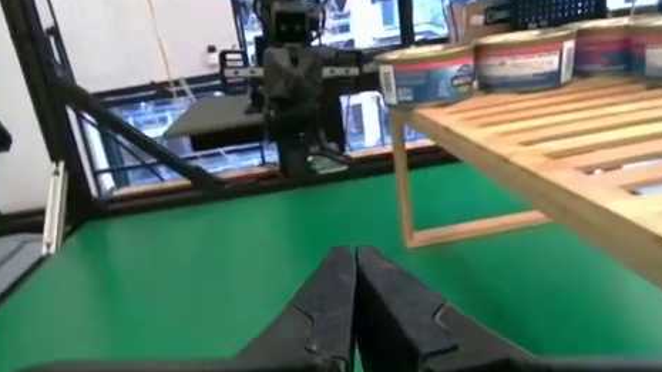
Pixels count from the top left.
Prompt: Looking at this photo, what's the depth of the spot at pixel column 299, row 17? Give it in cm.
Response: It's about 58.3cm away.

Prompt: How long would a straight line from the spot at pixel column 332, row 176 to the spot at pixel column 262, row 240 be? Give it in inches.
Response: ~8.7in

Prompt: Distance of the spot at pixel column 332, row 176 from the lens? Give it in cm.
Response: Somewhere near 77.8cm.

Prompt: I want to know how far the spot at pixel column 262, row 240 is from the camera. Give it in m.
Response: Approximately 0.595m.

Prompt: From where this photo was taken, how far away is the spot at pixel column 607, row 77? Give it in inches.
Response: About 16.6in from the camera.

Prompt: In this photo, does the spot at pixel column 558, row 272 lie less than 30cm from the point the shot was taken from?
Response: no

